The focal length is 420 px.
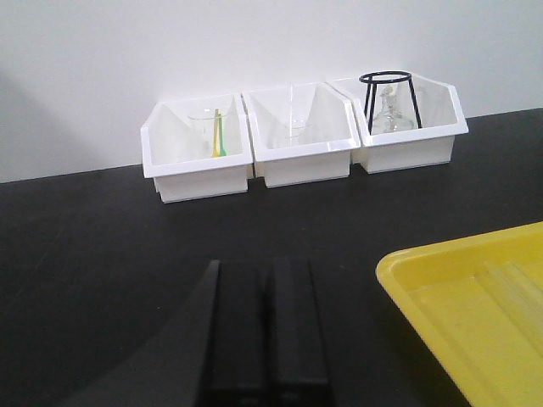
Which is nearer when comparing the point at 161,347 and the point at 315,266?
the point at 161,347

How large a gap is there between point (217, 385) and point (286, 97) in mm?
745

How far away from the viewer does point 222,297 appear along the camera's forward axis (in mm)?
97

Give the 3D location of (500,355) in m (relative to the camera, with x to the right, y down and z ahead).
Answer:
(0.181, 0.129, 0.321)

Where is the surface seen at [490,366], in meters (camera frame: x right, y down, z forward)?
(0.170, 0.134, 0.313)

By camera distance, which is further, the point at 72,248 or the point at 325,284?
the point at 72,248

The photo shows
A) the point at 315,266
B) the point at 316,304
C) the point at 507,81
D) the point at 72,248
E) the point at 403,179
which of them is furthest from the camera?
the point at 507,81

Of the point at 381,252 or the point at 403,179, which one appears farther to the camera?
the point at 403,179

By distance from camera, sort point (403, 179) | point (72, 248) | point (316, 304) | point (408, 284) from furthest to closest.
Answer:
point (403, 179) → point (72, 248) → point (408, 284) → point (316, 304)

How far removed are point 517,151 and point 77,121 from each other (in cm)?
75.2

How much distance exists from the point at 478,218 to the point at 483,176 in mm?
126

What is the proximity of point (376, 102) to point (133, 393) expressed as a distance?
682 millimetres

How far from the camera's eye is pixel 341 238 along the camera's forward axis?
0.490 m

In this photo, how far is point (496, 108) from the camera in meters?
0.862

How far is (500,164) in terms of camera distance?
2.084 ft

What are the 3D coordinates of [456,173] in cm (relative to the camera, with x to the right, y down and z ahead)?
(28.8, -2.0, 62.2)

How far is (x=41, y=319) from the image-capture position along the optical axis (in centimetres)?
41.5

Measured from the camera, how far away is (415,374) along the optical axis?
1.014ft

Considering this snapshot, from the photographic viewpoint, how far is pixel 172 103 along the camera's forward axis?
769 mm

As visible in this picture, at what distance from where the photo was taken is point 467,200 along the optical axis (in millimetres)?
545

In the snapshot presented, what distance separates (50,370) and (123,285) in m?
0.114

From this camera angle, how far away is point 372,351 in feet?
1.086

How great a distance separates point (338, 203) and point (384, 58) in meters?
0.367
